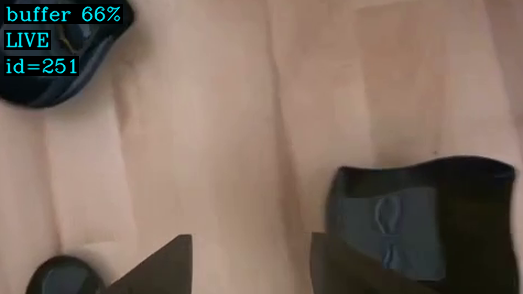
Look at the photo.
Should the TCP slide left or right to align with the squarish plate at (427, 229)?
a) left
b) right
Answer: b) right
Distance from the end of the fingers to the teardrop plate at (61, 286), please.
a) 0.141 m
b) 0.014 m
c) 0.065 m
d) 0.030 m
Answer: a) 0.141 m
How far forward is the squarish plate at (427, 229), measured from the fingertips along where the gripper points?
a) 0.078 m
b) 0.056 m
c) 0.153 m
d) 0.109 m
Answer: a) 0.078 m
